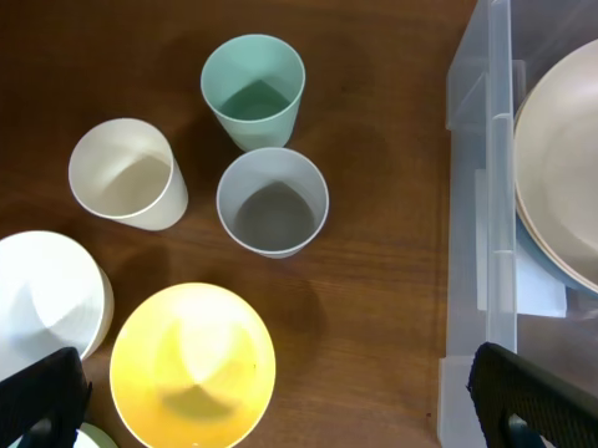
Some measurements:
How far off is the yellow bowl seen at (192, 349) from whoever took this picture in mm?
About 331 mm from the camera.
Tell me if the spot at (542, 295) is beyond 600 mm from the camera.
no
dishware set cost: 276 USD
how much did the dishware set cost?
276 USD
What's the distance to the spot at (282, 162) from the camera position in mm?
Somewhere near 304 mm.
Please determine how far apart the white bowl seen at (26, 305) and the yellow bowl seen at (192, 349) are. In mm, please.
Roughly 153 mm.
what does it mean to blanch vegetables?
Boil briefly, then cool in ice water
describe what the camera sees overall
Several plain cups and bowls in different colours sit on a brown wooden surface, seen from above. On the right is a translucent plastic bin with round dishes stacked inside. Two black gripper fingers poke in at the lower left and lower right.
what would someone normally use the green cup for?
It's normally used for holding a drink.
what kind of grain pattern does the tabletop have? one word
Wood
